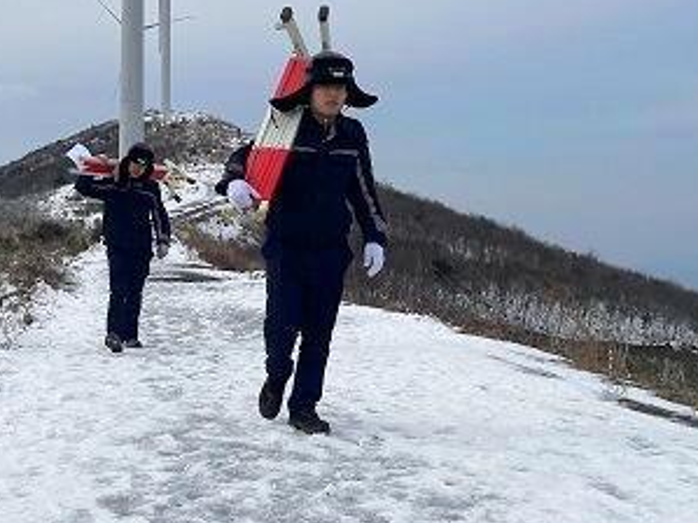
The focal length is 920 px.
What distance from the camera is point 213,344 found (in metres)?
9.12

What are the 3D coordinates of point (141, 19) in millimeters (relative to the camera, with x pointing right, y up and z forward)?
(-3976, 4652, 17146)

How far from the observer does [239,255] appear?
20.2m

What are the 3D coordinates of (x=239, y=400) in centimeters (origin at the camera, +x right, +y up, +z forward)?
(-77, -96, 644)

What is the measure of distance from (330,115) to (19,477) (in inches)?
110

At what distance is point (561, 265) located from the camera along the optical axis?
38.9m

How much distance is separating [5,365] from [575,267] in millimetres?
34039

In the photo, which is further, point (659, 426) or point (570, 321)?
point (570, 321)

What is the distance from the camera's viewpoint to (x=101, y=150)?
4633 cm

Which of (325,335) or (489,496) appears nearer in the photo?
(489,496)

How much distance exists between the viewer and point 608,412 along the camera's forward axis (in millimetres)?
7196

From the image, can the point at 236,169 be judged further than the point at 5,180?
No

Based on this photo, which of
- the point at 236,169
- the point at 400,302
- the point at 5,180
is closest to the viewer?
the point at 236,169

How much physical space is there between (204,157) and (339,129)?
124 ft

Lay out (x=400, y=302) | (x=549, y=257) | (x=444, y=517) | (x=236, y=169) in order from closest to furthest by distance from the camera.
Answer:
(x=444, y=517), (x=236, y=169), (x=400, y=302), (x=549, y=257)

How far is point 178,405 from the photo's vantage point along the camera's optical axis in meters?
6.18

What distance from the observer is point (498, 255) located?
1442 inches

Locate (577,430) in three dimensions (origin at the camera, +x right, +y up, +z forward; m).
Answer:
(1.44, -1.08, 6.31)

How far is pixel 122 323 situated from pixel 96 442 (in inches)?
139

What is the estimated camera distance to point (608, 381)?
8978 mm

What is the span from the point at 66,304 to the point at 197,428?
6862 mm

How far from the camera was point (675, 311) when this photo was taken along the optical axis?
34.5 m

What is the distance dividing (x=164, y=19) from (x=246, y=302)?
82.9 ft
